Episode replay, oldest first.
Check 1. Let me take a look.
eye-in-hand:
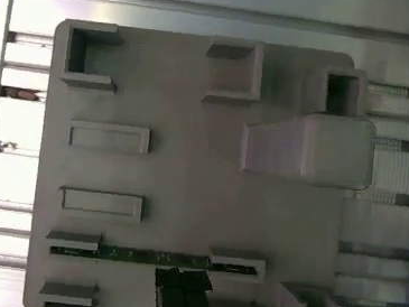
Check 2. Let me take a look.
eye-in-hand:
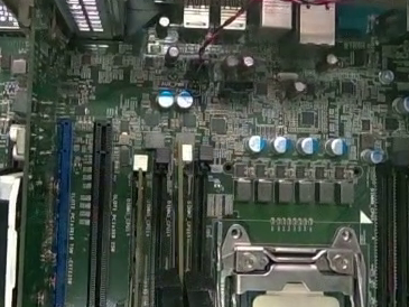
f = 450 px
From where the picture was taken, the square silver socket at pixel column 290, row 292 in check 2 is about 226 millimetres away.
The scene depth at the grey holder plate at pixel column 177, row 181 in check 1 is 314 millimetres.
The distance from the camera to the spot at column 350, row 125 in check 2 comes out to 238 millimetres.
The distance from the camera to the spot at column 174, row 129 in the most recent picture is 224 millimetres.
